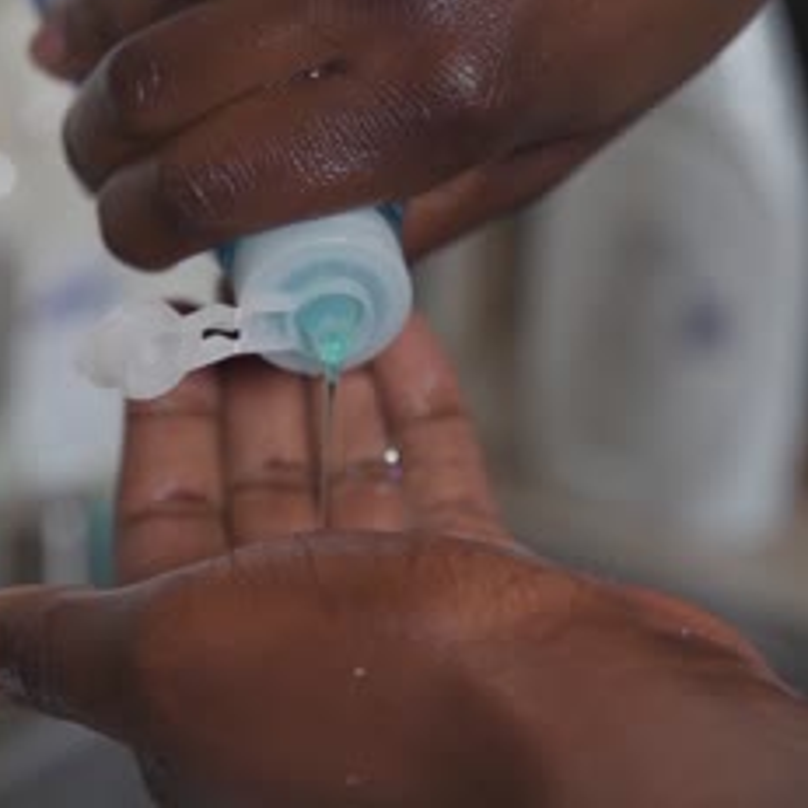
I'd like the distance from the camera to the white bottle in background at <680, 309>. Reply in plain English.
Roughly 117.0 cm from the viewpoint.
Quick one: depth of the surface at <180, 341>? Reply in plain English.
66.1 cm, roughly.
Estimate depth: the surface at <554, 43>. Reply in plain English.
It's 67.4 cm away.
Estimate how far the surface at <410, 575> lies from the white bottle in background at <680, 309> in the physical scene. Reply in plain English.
About 58.2 cm, straight-line.
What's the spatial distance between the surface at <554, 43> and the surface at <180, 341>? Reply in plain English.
Around 10.3 cm.
